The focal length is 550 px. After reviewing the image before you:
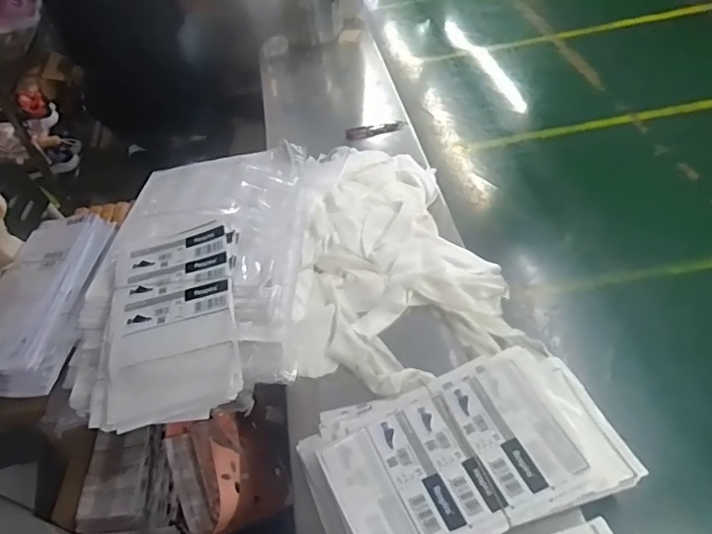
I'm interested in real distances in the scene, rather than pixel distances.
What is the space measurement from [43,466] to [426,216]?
3.035ft

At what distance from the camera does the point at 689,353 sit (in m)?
0.692

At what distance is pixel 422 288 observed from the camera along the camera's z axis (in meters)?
0.715

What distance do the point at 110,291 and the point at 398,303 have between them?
35.5 centimetres

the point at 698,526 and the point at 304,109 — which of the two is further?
the point at 304,109

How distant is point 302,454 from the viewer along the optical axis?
0.585 meters

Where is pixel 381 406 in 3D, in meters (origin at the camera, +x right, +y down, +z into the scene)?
(0.027, 0.152, 0.606)

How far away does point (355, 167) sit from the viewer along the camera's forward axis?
85.7cm

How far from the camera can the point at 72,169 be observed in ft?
6.669

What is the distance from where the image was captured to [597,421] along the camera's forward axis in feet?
1.840

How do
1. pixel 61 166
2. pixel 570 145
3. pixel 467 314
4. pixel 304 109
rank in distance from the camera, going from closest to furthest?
pixel 467 314
pixel 570 145
pixel 304 109
pixel 61 166

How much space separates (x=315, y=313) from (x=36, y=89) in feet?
5.737

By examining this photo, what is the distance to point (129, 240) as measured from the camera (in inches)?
27.81

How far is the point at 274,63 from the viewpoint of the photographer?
1.298 metres

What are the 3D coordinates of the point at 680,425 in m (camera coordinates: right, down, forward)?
(0.353, 0.175, 0.634)

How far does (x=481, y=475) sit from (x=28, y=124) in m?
1.742

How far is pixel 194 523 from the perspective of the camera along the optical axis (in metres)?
0.706

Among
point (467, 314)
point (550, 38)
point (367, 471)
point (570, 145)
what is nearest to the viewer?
point (367, 471)

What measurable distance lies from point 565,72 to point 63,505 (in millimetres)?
1290

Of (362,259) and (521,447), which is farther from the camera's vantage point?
(362,259)

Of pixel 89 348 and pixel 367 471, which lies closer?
pixel 367 471

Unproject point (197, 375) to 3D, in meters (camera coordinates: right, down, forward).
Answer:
(-0.160, 0.110, 0.547)

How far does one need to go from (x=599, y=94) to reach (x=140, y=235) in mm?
874
